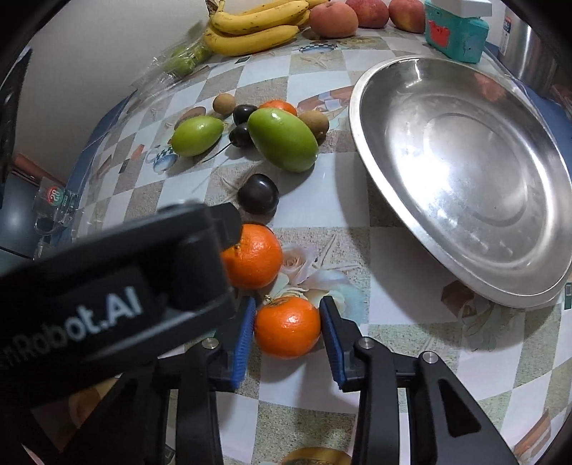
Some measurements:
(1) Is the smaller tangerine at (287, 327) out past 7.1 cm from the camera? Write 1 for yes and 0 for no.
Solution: 1
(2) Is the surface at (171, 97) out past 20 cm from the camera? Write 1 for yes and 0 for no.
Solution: 1
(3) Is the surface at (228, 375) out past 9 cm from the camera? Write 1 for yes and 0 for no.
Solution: 0
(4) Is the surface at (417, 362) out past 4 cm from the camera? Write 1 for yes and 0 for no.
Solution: 1
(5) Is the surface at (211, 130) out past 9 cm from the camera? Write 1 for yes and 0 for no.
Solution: 1
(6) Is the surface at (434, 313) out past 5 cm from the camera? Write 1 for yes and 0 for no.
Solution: 1
